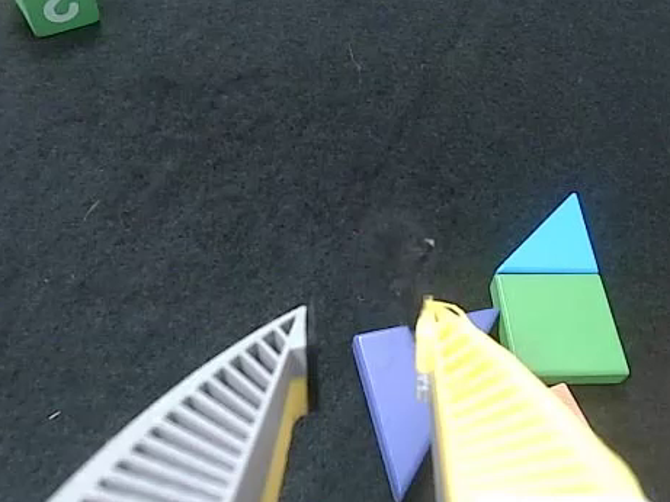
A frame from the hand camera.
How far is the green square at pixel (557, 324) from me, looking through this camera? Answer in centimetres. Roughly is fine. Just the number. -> 20
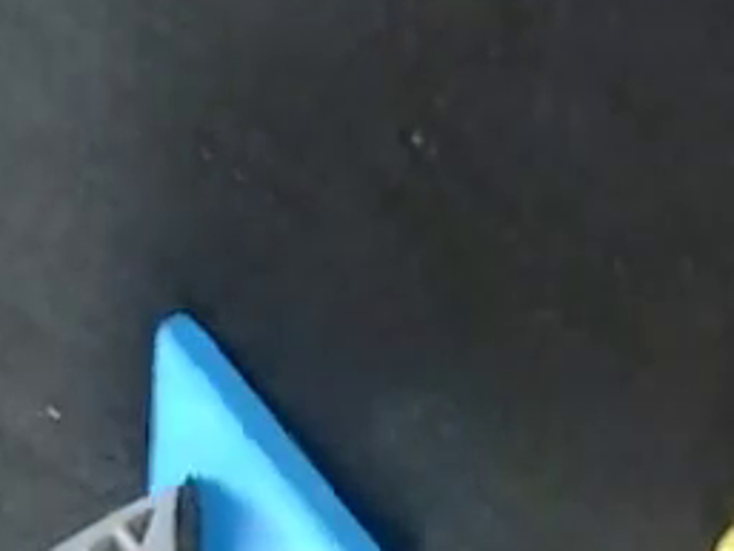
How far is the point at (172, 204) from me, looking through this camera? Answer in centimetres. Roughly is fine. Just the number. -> 11
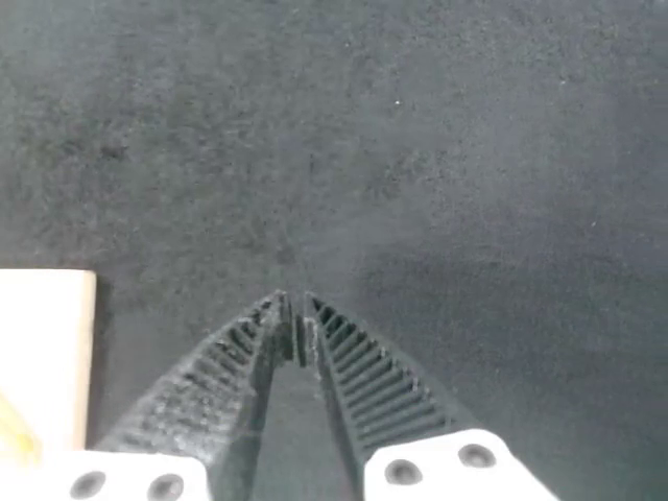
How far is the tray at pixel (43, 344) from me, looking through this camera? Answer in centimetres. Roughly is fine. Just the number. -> 16
